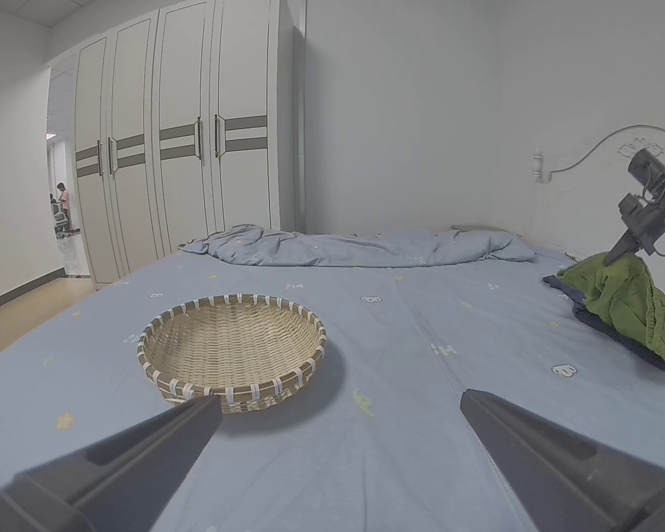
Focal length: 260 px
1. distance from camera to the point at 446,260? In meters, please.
0.95
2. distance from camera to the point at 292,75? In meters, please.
1.57
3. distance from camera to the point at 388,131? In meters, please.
1.74
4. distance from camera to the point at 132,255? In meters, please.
1.54
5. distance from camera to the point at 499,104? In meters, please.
1.61
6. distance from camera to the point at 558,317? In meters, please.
0.51
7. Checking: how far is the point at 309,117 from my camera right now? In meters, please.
1.72
